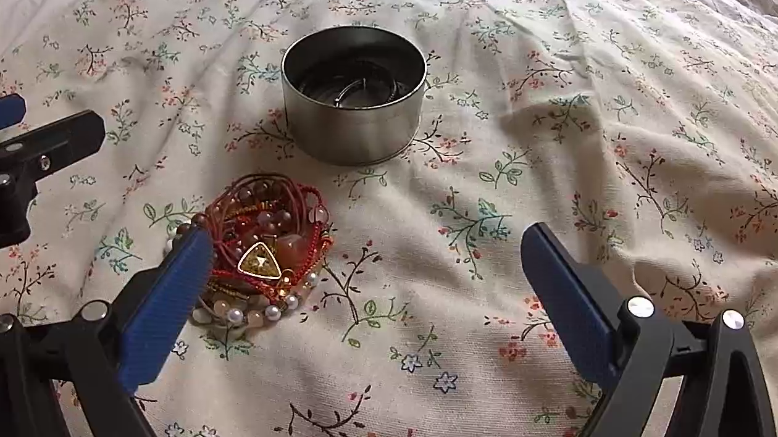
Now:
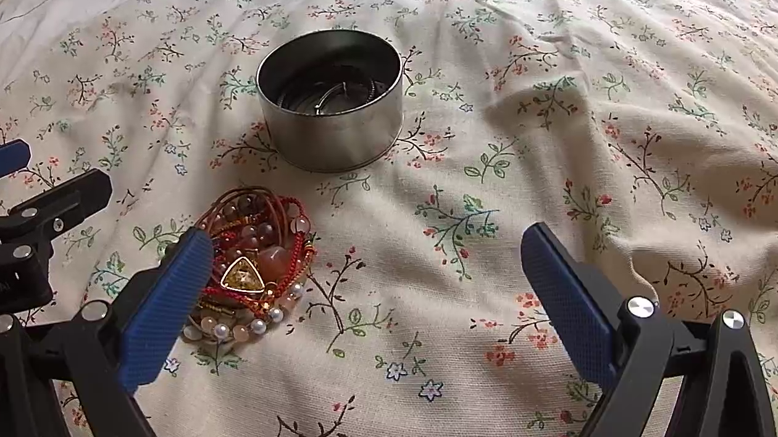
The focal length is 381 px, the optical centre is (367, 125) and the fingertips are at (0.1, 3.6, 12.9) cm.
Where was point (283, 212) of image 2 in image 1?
[302, 200]
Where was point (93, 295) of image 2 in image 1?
[96, 281]
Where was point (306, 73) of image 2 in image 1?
[327, 66]
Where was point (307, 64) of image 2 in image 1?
[329, 57]
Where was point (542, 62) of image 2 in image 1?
[558, 79]
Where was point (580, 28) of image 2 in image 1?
[594, 49]
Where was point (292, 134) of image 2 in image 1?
[314, 124]
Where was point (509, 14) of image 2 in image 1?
[527, 29]
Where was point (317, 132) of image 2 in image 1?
[339, 124]
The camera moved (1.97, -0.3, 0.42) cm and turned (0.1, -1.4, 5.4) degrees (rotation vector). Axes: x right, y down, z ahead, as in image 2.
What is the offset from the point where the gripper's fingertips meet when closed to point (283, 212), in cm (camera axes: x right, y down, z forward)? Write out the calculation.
Match in image 1: (302, 200)
Lens distortion: small
Corrected for the turn = (302, 200) rotated by (-0.1, 1.4, -5.4) degrees = (319, 206)
Parallax in x = 319 - 283 = 36 px
Pixels from centre = 319 - 367 = -48 px
Depth = (focal length * move right - pixels from centre * move ahead) / parallax = (381 * 1.97 - (-48) * 0.42) / 36 = (750.57 - (-20.16)) / 36 = 770.73 / 36 = 21.4 cm
Right of the camera: about -4.9 cm
Down from the camera: about 5.0 cm
From the fingertips = (right, down, depth) - fingertips = (-4.9, 5.0, 21.4) - (0.1, 3.6, 12.9) = (-5.0, 1.4, 8.5) cm
Between the fingers? no
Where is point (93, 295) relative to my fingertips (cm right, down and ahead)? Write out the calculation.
Match in image 1: (96, 281)
Lens distortion: too large to triangulate
Depth by eye: about 15.2 cm
Right of the camera: about -15.0 cm
Down from the camera: about 9.3 cm
From the fingertips = (right, down, depth) - fingertips = (-15.0, 9.3, 15.2) - (0.1, 3.6, 12.9) = (-15.1, 5.7, 2.3) cm
Between the fingers? no
